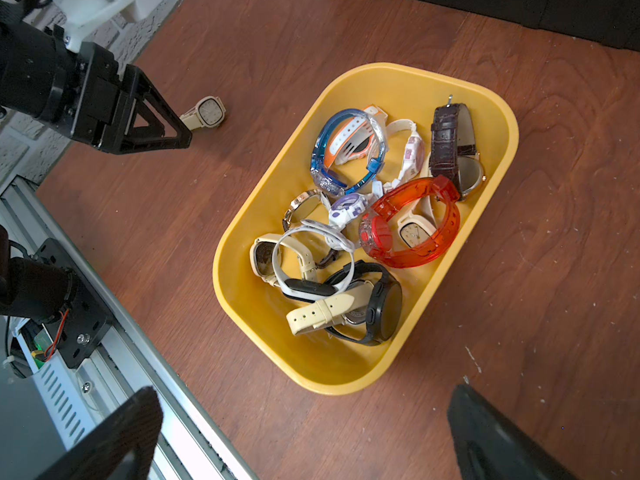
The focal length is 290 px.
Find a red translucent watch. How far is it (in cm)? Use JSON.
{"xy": [374, 231], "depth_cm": 23.8}
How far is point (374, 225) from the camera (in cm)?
24.1
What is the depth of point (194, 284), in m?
0.329
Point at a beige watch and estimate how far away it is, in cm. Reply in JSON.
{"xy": [205, 115], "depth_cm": 39.1}
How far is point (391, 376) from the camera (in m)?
0.237
